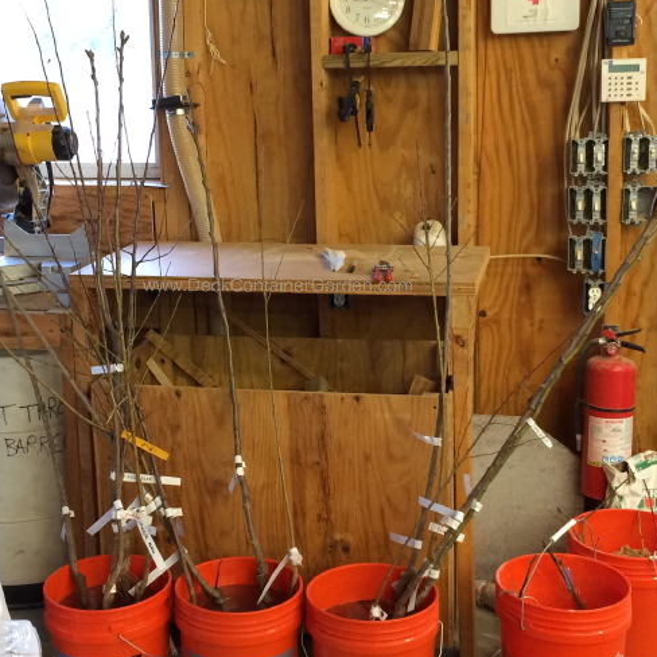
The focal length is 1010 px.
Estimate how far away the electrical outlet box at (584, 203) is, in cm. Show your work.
Edge pixels: (587, 184), (586, 224)
Physical size ≈ 11.1 cm
Apparent size = sqrt((587 - 586)^2 + (224 - 184)^2) = 40 px
Depth = focal length * physical size / apparent size = 1010 * 11.1 / 40 = 280.3 cm
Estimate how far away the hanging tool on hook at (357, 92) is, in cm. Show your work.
Edge pixels: (361, 40), (361, 144)
Physical size ≈ 28.5 cm
Apparent size = 144 - 40 = 104 px
Depth = focal length * physical size / apparent size = 1010 * 28.5 / 104 = 276.8 cm
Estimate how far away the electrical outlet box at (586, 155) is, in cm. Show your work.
Edge pixels: (594, 135), (594, 176)
Physical size ≈ 11.0 cm
Apparent size = 176 - 135 = 41 px
Depth = focal length * physical size / apparent size = 1010 * 11.0 / 41 = 271.0 cm
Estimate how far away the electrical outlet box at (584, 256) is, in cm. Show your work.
Edge pixels: (589, 230), (590, 276)
Physical size ≈ 12.5 cm
Apparent size = sqrt((590 - 589)^2 + (276 - 230)^2) = 46 px
Depth = focal length * physical size / apparent size = 1010 * 12.5 / 46 = 274.5 cm
